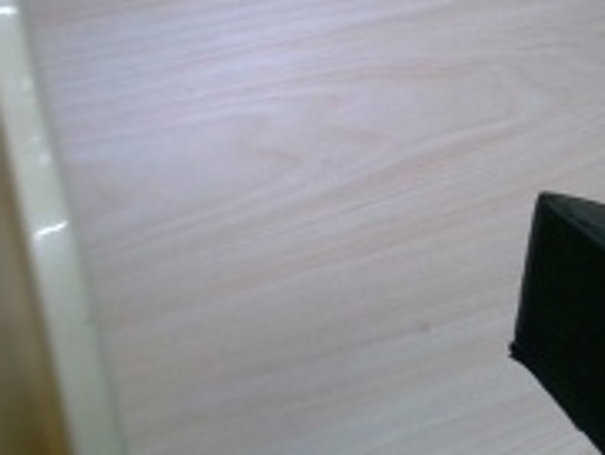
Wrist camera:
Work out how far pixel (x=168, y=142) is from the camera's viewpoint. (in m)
0.307
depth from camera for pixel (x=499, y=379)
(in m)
0.353
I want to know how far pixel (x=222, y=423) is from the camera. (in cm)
30.7
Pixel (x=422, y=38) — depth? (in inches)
13.8
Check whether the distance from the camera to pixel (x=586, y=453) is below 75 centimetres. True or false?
true
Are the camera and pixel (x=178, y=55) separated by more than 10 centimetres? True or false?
true
